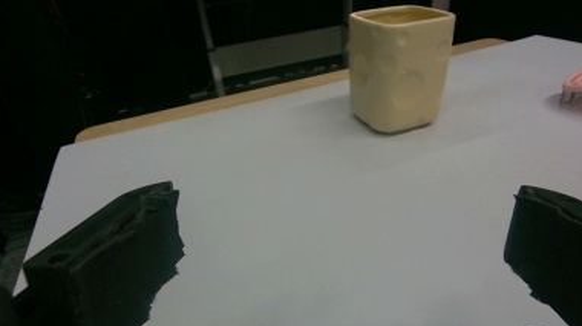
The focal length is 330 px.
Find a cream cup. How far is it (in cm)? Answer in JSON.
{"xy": [400, 65], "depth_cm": 30.9}
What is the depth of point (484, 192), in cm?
27.3
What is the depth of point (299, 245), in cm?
23.9
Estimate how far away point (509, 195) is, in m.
0.27
